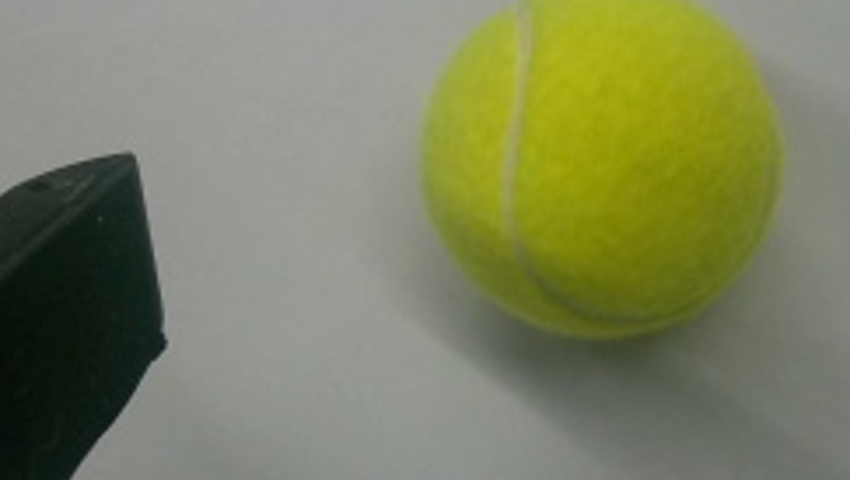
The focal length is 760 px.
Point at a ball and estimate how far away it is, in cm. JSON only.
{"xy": [606, 155], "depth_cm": 11.3}
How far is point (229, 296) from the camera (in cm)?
18.6
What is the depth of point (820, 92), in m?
0.176
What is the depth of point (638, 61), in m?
0.116
